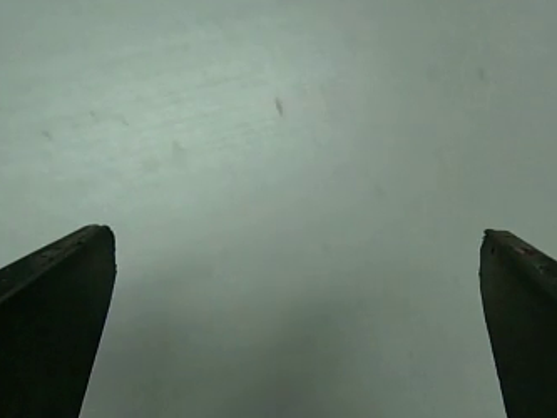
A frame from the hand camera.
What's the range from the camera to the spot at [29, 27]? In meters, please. About 0.259 m
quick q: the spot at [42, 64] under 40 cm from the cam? Yes
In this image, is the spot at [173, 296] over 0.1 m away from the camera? Yes
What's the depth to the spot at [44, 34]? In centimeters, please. About 26.0 cm
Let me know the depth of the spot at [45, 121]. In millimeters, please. About 259 mm
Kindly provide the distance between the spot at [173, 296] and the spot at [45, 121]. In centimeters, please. About 8.4 cm
